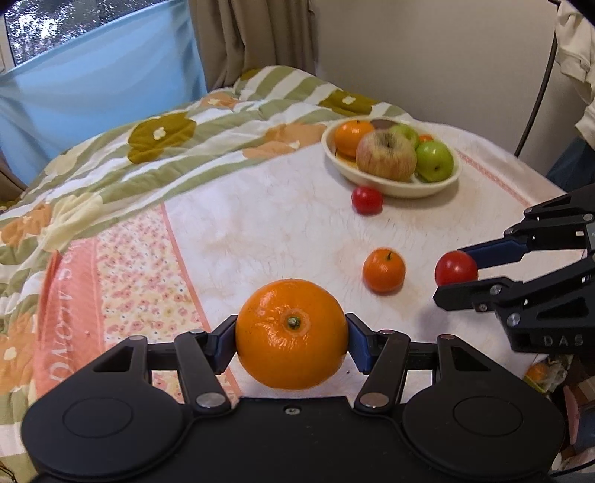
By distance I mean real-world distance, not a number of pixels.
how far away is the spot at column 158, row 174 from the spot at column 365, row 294 68.8 centimeters.
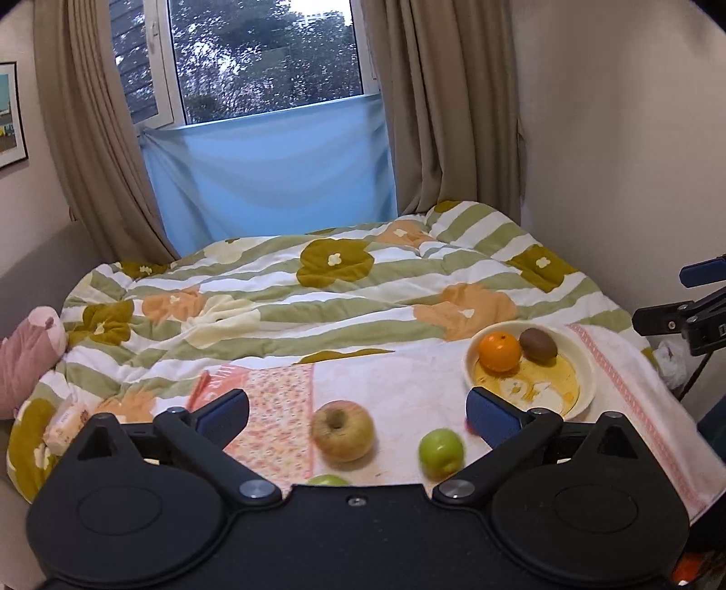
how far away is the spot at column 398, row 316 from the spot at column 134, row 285 103.0 centimeters.
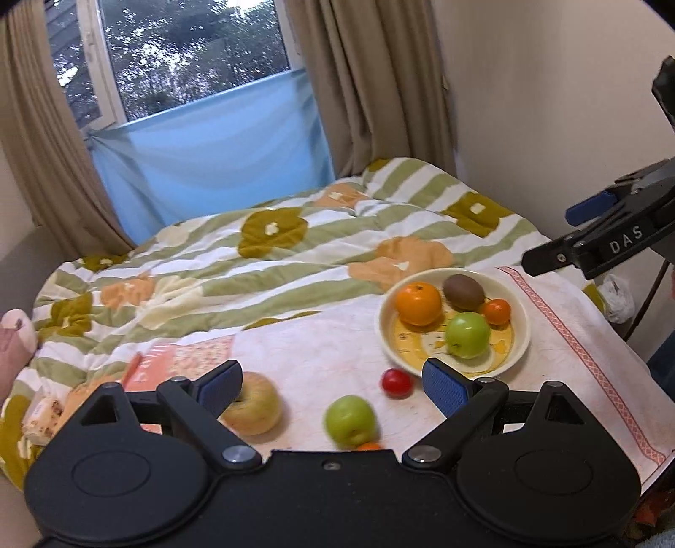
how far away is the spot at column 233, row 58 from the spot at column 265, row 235 94.5 centimeters.
